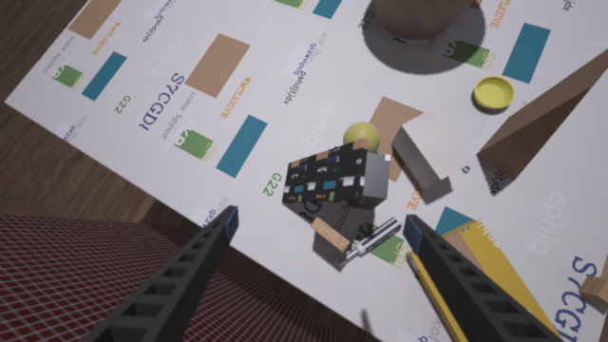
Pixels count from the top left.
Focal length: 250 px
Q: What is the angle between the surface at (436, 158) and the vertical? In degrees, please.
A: 90
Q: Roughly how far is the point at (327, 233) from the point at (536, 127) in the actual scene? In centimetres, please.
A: 26
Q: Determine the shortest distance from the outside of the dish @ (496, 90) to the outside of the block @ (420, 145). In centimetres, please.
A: 10
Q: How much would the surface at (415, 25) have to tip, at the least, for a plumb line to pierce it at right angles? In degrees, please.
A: 77
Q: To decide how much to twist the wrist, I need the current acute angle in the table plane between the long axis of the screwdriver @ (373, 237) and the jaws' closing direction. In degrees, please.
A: 37
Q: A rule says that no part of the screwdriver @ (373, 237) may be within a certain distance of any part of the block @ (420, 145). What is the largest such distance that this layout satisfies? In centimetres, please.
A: 6
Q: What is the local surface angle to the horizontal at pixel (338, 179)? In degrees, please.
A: 51
